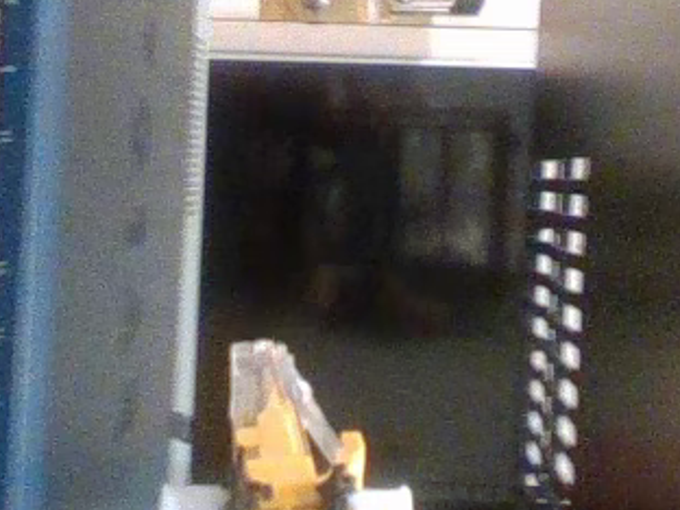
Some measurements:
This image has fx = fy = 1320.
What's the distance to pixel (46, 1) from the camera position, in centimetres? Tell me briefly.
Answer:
About 27.8 cm from the camera.
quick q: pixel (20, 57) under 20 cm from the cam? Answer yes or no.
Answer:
No.
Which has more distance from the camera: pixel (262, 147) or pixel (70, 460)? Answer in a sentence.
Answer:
I think pixel (262, 147).
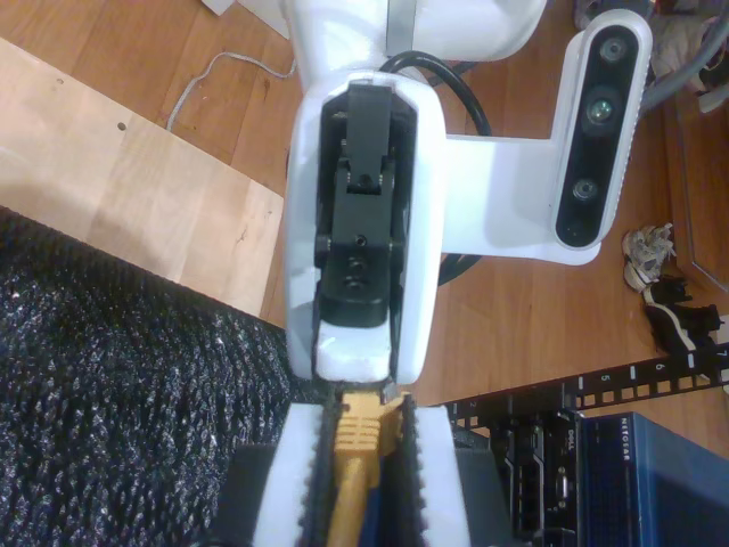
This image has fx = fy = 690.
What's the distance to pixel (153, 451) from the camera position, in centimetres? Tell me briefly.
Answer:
About 48.1 cm from the camera.
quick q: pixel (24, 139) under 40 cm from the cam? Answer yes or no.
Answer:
No.
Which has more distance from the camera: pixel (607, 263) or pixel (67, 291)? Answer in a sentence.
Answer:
I think pixel (607, 263).
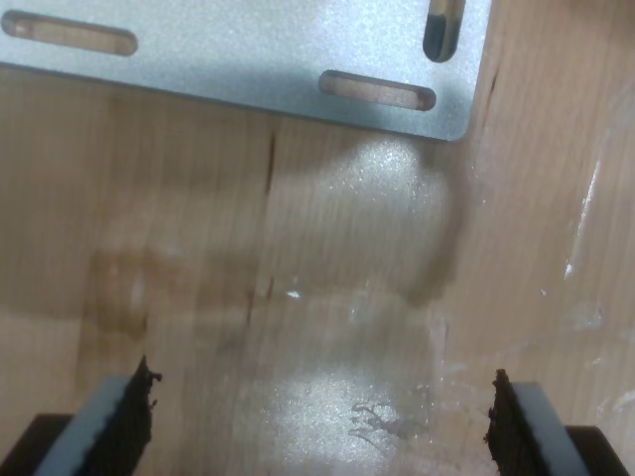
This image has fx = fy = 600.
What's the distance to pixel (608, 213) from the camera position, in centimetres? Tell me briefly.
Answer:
About 17.5 cm from the camera.
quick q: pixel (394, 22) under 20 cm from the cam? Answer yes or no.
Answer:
Yes.
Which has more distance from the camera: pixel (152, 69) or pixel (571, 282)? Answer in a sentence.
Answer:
I think pixel (571, 282).
